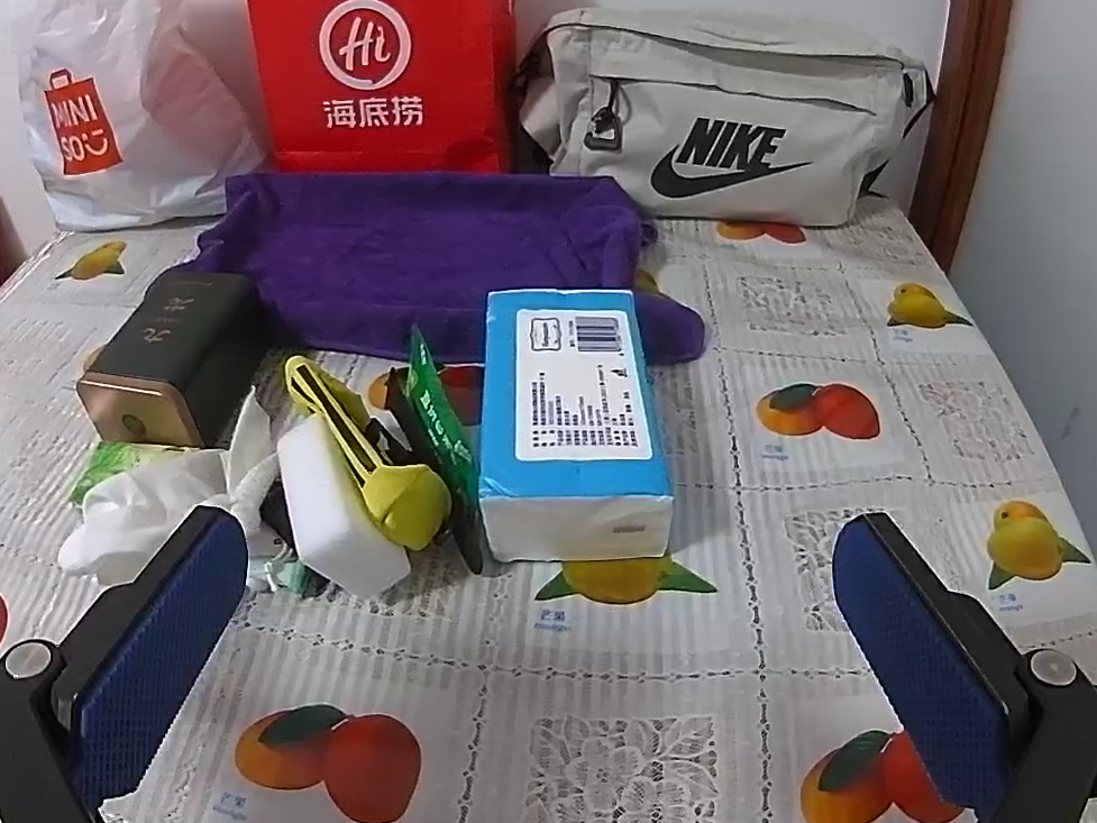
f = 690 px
(1) If a pan meant to centre the purple towel at (x=348, y=258) went the right way but far too far, which edge of the view would the purple towel at (x=348, y=258) drift toward, right or left?
A: left
B: right
Solution: B
(2) If the frame stays fixed, which way must the picture move to put the purple towel at (x=348, y=258) in the centre, right or left?
A: left
B: right
Solution: B
(3) Does the blue tissue pack miss out on being the less distant of it and the grey Nike pouch from the lens?
A: yes
B: no
Solution: B
(4) Is it false that the grey Nike pouch is smaller than the blue tissue pack in real life?
A: no
B: yes
Solution: B
(5) With y measured upward from the image's bottom edge, is the y of the grey Nike pouch greater than the y of the blue tissue pack?
A: yes
B: no
Solution: A
